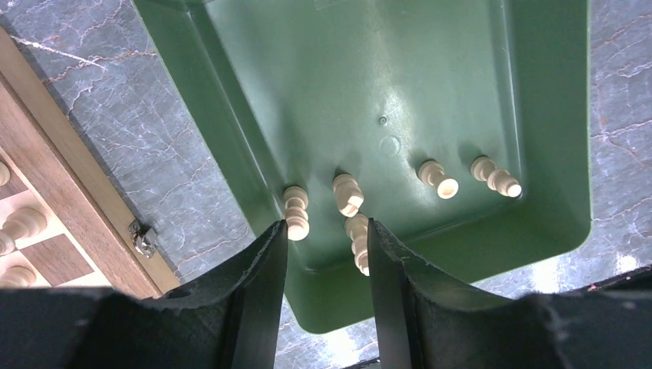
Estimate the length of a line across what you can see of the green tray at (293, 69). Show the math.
Real span ≈ 19.4 cm
Edge pixels: (220, 166), (588, 166)
Span in the image = 588 − 220 = 368 px
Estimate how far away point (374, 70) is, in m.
0.202
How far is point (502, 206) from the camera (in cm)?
24.7
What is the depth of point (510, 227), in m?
0.231
